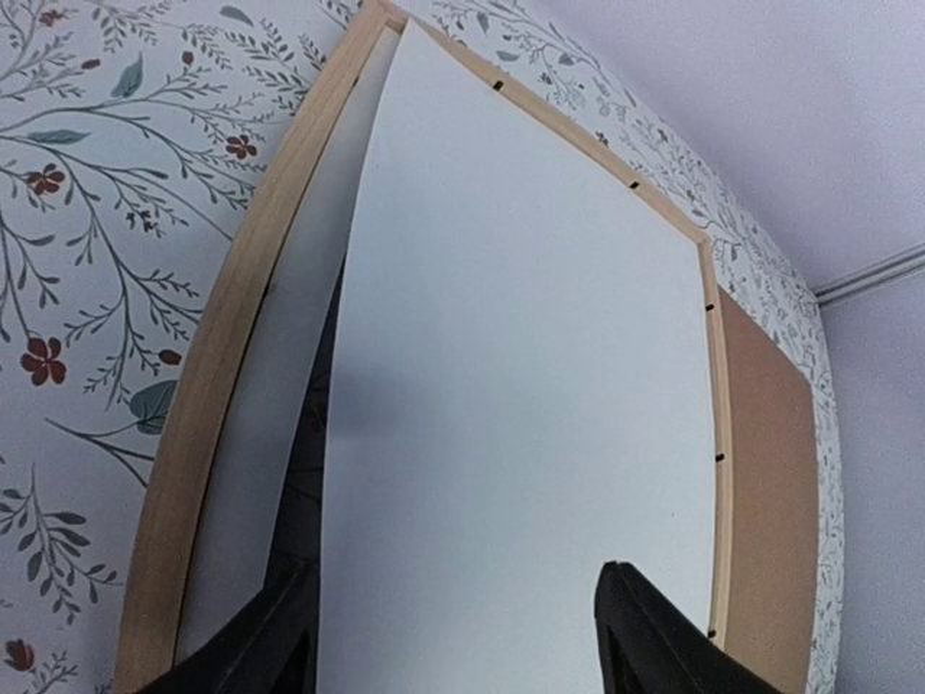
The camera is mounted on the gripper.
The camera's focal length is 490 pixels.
[INFO] the brown backing board located at x=775, y=498 depth estimate: 39.8 centimetres
[INFO] fingertips to the wood strip located at x=171, y=509: 9.2 centimetres
[INFO] the brown backing board located at x=775, y=498 side relative to gripper (left/right): right
